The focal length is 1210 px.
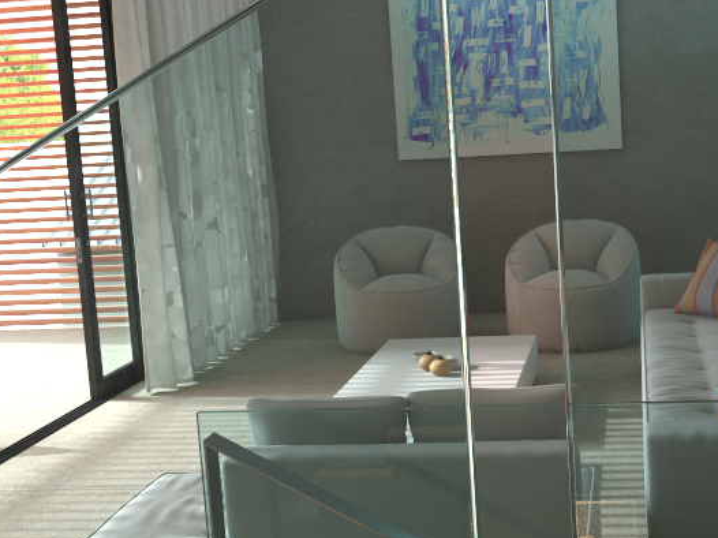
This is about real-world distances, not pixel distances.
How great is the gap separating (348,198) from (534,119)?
28.6 ft

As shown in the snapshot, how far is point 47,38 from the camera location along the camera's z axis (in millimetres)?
9956

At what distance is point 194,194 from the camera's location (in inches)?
22.2

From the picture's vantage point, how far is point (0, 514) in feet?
2.00

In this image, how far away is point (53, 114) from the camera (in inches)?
395

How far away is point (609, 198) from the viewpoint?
1.71ft

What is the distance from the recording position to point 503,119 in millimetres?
9137

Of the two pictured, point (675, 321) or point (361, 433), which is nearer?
point (675, 321)

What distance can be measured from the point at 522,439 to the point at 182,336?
7.31ft

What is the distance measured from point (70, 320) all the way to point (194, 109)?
0.12 metres

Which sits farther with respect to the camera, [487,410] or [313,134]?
[487,410]

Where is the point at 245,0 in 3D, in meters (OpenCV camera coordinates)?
(-0.86, -2.05, 9.30)

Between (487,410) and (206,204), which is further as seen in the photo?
(487,410)

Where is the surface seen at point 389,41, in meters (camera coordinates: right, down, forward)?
(0.01, -0.10, 0.53)

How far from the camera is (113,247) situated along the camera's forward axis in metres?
0.58

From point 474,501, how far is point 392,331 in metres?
0.09

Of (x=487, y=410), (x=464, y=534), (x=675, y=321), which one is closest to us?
(x=675, y=321)

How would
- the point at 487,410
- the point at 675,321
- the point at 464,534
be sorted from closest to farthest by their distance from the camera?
1. the point at 675,321
2. the point at 464,534
3. the point at 487,410

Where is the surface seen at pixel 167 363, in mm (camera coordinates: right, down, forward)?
(-90, 45, 578)

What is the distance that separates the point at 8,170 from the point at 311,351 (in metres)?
0.17

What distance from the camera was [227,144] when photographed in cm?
56

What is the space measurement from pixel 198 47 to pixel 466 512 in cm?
25

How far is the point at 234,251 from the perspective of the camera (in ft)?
1.84
